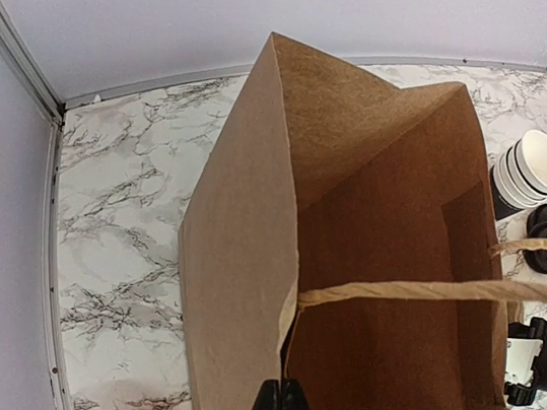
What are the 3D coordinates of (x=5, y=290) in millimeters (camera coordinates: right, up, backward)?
(-357, -111, -350)

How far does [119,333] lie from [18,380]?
16.2cm

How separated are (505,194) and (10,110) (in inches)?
28.57

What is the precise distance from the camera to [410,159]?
19.0 cm

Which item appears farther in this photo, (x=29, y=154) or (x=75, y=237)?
(x=29, y=154)

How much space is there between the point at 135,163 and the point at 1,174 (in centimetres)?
20.7

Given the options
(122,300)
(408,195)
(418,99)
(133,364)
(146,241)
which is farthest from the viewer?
(146,241)

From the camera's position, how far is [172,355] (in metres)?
0.384

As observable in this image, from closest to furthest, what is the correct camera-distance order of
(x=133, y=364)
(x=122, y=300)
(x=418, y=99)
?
(x=418, y=99)
(x=133, y=364)
(x=122, y=300)

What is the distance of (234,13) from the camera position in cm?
47.5

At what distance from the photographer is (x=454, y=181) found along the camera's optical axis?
16.4cm

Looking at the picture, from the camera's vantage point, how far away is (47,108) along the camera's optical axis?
50.8 centimetres

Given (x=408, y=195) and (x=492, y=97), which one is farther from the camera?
(x=492, y=97)

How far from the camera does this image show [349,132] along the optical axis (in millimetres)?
183

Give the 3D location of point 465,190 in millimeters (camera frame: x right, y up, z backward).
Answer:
(98, 8, -157)

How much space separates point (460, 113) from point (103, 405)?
1.574ft

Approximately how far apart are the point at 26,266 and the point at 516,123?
35.84 inches

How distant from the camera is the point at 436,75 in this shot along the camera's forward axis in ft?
1.937

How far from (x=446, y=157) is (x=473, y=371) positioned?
11.7 centimetres

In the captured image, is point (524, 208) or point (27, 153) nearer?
point (524, 208)

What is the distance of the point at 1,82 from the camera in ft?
1.255

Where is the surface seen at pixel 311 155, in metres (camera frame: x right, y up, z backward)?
(0.022, 0.029, -0.202)

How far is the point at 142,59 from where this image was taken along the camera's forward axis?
512mm
